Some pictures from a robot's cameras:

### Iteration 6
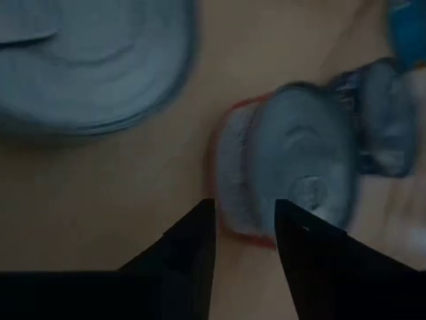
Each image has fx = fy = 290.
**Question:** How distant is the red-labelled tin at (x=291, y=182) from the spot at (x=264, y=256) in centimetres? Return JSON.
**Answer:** {"value_cm": 5.4}

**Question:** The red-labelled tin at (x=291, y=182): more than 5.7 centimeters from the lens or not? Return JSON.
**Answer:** {"value": true}

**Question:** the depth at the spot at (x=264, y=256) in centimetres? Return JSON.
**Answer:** {"value_cm": 16.1}

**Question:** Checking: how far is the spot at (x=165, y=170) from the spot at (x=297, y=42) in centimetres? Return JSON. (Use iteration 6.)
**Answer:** {"value_cm": 13.0}


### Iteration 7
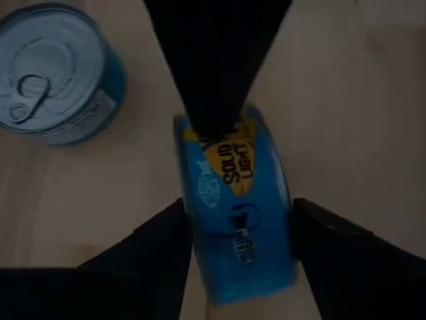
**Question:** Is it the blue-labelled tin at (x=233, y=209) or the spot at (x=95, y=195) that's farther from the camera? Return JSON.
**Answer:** {"value": "spot at (x=95, y=195)"}


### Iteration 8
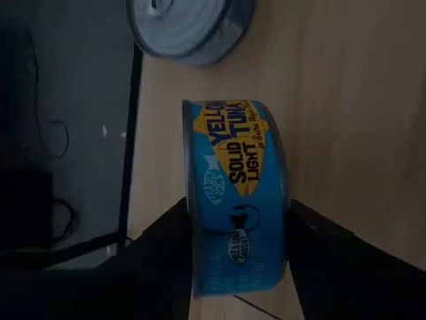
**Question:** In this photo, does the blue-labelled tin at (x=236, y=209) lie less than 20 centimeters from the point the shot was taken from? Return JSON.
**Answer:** {"value": true}

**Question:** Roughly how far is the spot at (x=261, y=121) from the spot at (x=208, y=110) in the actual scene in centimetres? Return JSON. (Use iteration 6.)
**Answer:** {"value_cm": 3.3}


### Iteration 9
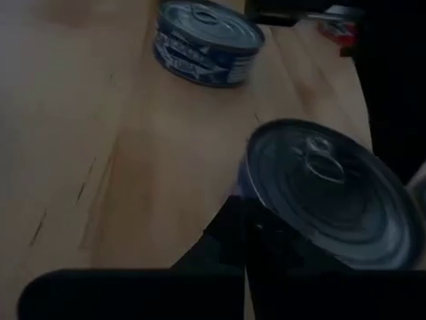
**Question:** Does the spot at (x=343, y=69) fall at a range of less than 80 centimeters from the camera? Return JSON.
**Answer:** {"value": true}


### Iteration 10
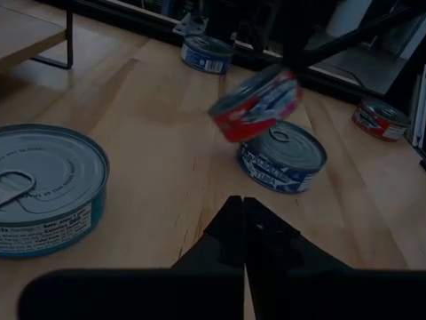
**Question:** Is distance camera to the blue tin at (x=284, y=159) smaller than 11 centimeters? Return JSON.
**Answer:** {"value": false}

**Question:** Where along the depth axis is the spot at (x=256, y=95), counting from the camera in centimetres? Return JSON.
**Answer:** {"value_cm": 23.2}

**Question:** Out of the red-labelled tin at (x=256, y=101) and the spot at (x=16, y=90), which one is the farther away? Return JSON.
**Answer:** {"value": "spot at (x=16, y=90)"}

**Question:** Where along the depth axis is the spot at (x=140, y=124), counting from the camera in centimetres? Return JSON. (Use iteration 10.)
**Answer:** {"value_cm": 29.4}

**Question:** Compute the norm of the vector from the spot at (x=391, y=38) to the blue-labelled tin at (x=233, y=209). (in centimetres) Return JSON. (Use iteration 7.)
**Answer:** {"value_cm": 17.6}

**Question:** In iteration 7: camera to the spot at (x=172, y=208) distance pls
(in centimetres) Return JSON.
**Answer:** {"value_cm": 9.3}

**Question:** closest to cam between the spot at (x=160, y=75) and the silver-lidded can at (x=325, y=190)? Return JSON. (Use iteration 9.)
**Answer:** {"value": "silver-lidded can at (x=325, y=190)"}

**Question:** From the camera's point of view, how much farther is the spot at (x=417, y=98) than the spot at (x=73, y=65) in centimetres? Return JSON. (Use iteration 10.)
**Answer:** {"value_cm": 13.4}

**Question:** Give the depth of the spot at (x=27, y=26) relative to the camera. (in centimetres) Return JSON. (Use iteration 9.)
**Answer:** {"value_cm": 20.4}

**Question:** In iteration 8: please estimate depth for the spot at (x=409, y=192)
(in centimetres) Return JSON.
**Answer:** {"value_cm": 13.8}

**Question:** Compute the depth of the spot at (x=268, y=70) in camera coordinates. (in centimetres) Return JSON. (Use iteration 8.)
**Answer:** {"value_cm": 17.8}

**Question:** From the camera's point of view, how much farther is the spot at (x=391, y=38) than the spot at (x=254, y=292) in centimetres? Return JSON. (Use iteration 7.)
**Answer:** {"value_cm": 8.9}

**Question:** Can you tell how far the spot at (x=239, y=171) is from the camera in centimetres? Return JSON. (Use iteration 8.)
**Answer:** {"value_cm": 8.8}

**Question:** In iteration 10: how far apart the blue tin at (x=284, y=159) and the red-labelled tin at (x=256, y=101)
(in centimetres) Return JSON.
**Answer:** {"value_cm": 6.0}

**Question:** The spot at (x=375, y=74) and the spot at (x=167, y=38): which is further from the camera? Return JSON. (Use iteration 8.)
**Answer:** {"value": "spot at (x=167, y=38)"}

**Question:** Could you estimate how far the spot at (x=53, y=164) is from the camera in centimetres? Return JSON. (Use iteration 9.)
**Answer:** {"value_cm": 13.1}

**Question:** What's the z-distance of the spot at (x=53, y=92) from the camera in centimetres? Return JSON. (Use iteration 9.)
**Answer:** {"value_cm": 16.5}

